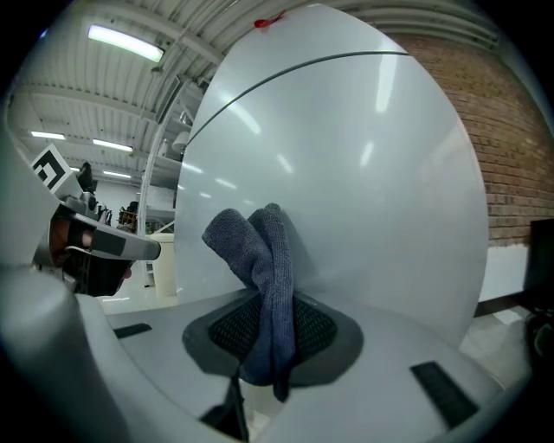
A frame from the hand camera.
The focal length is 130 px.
| point (305,208) → the blue-grey cloth located at (262,248) length | 0.052 m |
| closer one (point (247,129), point (305,208)) | Point (305,208) |
| point (331,113) camera distance | 0.105 m |
